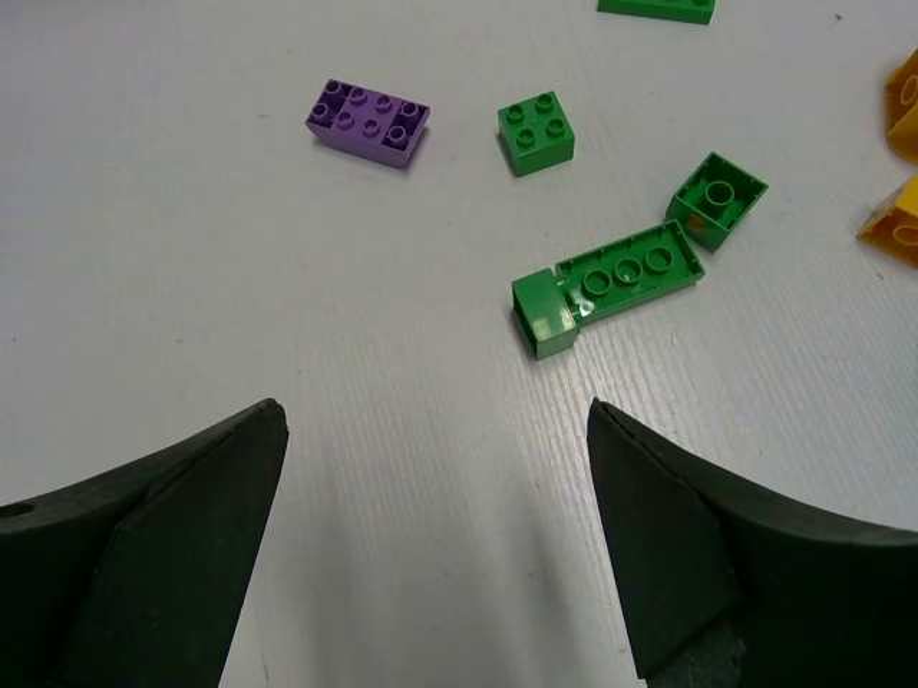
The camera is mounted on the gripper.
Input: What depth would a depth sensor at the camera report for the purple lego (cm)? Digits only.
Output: 30.1
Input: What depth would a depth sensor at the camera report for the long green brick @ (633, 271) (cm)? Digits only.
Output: 27.6
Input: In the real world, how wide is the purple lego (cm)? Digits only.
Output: 3.5
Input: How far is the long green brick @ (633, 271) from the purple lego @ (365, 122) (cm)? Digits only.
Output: 16.2
